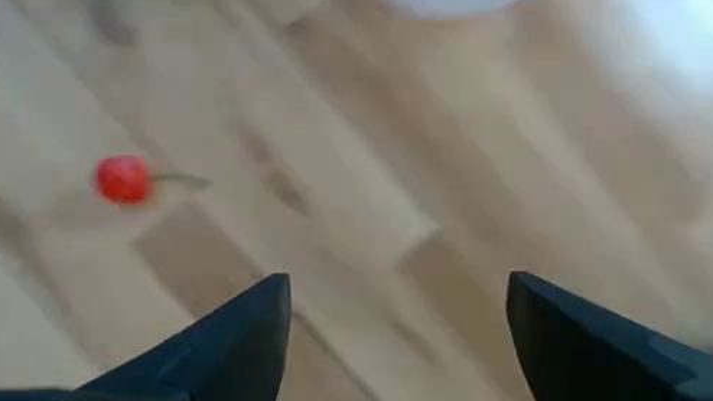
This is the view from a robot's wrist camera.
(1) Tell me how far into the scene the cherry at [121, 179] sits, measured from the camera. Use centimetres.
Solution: Maybe 24.5 centimetres.
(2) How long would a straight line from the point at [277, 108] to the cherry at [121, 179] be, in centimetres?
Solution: Best guess: 9.1 centimetres.
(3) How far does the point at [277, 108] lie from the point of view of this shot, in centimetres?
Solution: 26.7 centimetres or so.
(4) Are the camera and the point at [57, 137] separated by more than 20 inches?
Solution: No
